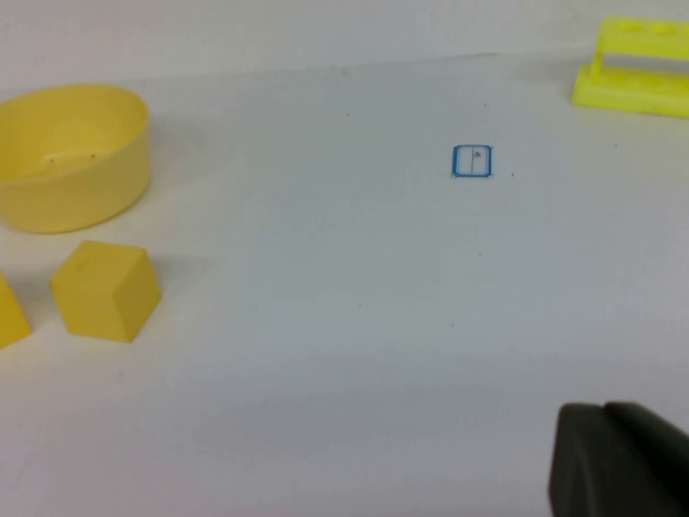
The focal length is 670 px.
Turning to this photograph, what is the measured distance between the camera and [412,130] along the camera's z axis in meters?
0.514

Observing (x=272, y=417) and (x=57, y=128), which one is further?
(x=57, y=128)

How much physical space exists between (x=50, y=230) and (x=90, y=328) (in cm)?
10.8

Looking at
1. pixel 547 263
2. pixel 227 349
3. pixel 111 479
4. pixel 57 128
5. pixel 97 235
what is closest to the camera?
pixel 111 479

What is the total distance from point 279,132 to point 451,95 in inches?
5.74

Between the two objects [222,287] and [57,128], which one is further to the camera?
[57,128]

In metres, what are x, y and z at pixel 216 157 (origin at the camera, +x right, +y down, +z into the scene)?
(-0.096, -0.075, 0.501)

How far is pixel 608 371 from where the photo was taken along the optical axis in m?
0.328

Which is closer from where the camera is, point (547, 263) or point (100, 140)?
point (547, 263)

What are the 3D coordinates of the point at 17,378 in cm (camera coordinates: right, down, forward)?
(-16.9, 6.2, 34.6)

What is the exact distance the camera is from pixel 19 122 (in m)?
0.473

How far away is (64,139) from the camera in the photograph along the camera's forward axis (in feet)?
1.634

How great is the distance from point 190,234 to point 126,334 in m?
0.095

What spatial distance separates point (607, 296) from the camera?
1.204 feet

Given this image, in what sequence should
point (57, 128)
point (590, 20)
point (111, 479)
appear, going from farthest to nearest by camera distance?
point (590, 20)
point (57, 128)
point (111, 479)

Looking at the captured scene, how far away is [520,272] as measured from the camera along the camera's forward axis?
38.5 cm

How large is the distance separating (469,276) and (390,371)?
0.084 meters

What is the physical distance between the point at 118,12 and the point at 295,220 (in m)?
0.277

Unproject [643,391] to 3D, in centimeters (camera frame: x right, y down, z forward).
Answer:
(14.1, 6.3, 31.8)

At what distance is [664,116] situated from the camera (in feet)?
1.657

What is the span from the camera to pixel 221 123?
0.540 metres

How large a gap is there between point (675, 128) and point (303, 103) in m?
0.283

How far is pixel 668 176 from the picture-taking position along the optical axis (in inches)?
17.61
